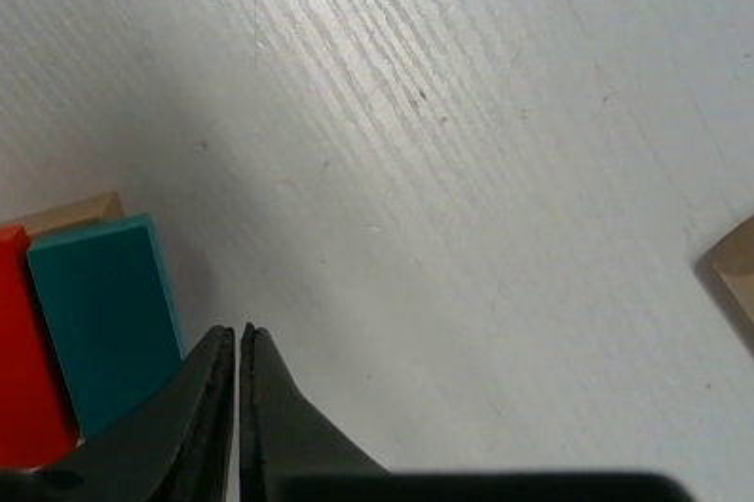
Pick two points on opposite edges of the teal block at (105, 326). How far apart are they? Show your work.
Actual span ≈ 2.6 cm
Edges: (51, 341), (176, 308)
Span in the image = √((176 - 51)² + (341 - 308)²) = 129 px
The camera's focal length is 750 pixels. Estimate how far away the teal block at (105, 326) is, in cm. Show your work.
Distance from the camera = focal length · actual span / span in the image = 750 · 2.6 / 129 = 15.1 cm
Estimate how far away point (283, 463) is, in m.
0.08
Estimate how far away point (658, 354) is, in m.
0.20
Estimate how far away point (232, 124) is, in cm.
17.8
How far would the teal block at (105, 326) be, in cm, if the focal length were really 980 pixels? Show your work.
Distance from the camera = focal length · actual span / span in the image = 980 · 2.6 / 129 = 19.8 cm
